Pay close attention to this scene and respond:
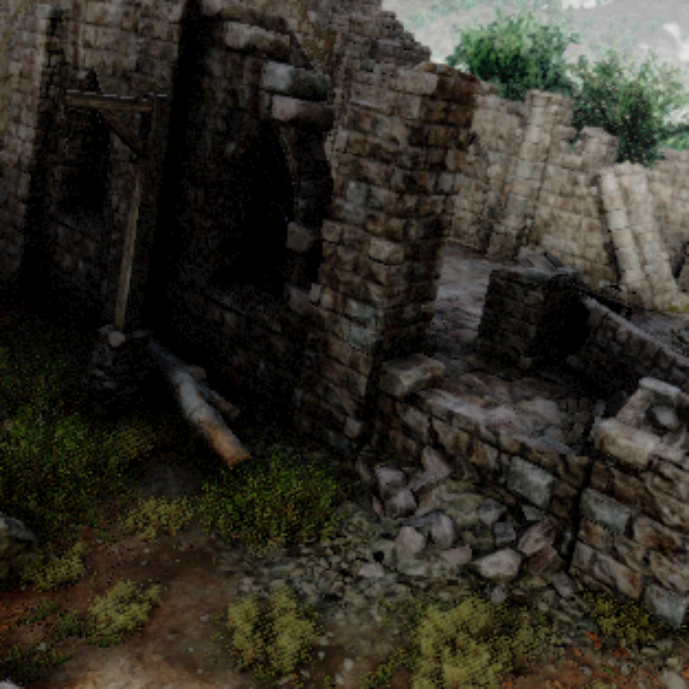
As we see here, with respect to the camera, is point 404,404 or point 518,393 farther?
point 518,393

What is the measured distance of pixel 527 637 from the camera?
23.4ft

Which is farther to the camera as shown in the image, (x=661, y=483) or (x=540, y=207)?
(x=540, y=207)

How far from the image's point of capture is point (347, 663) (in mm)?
7104

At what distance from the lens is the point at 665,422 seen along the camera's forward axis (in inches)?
319

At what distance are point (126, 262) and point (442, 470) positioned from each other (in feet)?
18.2

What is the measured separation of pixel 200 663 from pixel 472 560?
2.99 m

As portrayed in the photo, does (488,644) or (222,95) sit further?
(222,95)

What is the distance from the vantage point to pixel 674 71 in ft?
92.0

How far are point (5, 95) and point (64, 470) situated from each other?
37.5 feet

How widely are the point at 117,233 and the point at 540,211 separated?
14.7 meters

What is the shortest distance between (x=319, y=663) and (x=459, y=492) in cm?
291

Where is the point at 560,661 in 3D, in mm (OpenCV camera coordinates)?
(2157, 3014, 7261)

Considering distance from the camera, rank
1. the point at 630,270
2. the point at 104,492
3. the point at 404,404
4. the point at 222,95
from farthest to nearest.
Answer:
the point at 630,270
the point at 222,95
the point at 404,404
the point at 104,492

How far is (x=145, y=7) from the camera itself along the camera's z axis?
1248cm

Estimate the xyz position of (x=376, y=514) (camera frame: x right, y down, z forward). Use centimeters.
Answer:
(46, 200, 916)

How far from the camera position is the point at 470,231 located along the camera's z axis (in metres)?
25.8

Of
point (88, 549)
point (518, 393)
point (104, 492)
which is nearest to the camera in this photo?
point (88, 549)

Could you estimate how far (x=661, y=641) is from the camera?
7.62m

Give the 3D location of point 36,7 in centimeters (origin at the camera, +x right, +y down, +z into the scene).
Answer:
(-647, -720, 1503)

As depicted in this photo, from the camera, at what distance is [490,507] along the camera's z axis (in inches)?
350

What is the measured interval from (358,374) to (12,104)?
11134 millimetres

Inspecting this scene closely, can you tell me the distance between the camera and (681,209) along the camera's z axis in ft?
80.7
